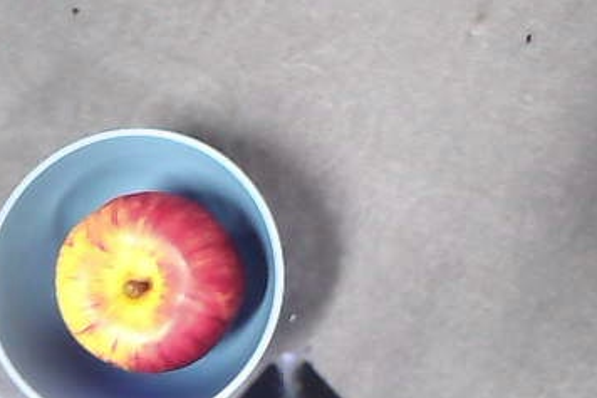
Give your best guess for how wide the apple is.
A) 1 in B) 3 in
B) 3 in
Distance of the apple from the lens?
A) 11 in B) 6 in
A) 11 in
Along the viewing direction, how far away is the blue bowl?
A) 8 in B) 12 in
B) 12 in
